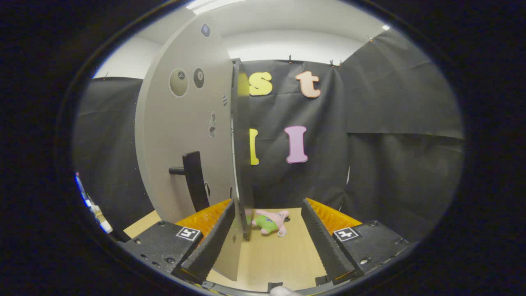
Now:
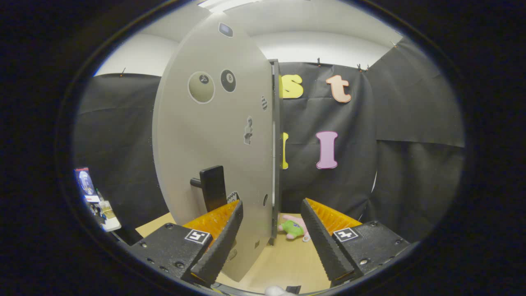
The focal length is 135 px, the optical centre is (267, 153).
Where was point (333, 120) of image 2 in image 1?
[302, 115]
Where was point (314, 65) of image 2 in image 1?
[285, 62]
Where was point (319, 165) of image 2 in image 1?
[289, 159]
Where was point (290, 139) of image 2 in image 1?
[260, 135]
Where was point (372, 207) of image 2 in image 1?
[350, 200]
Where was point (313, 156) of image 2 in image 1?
[283, 150]
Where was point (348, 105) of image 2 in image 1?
[318, 99]
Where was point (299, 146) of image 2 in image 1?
[268, 142]
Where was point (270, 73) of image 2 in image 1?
[231, 72]
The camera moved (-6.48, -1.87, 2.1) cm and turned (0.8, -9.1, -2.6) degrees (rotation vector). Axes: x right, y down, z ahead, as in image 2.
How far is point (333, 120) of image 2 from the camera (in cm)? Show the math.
Same point in image 1: (302, 115)
Lens distortion: too large to triangulate
Estimated depth ≈ 86.9 cm
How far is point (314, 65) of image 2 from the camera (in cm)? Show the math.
Same point in image 1: (285, 62)
Lens distortion: too large to triangulate
Estimated depth ≈ 85.1 cm
